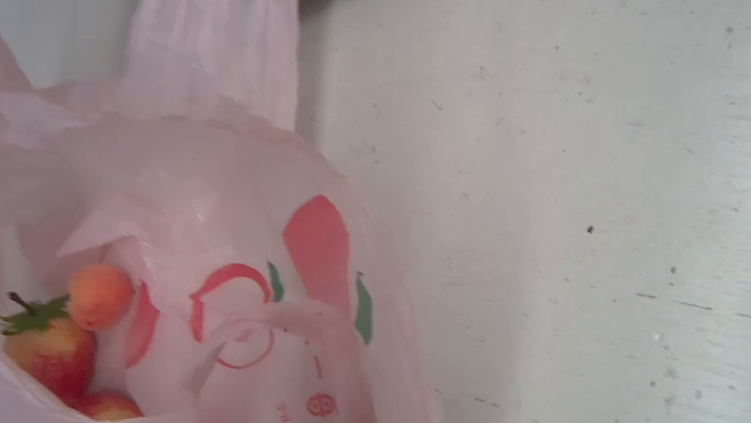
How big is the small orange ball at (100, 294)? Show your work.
True size ≈ 4.3 cm
Opposite edges: (99, 331), (101, 263)
Size in pixels = √((101 − 99)² + (331 − 263)²) = 68 px
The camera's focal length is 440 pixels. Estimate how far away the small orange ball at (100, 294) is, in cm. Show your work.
Depth = focal length × true size ÷ size in pixels = 440 × 4.3 ÷ 68 = 27.8 cm
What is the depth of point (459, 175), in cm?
21.1
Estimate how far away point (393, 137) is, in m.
0.225
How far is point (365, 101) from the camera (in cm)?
23.2
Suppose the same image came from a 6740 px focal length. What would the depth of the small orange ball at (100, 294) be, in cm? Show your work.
Depth = focal length × true size ÷ size in pixels = 6740 × 4.3 ÷ 68 = 426.2 cm
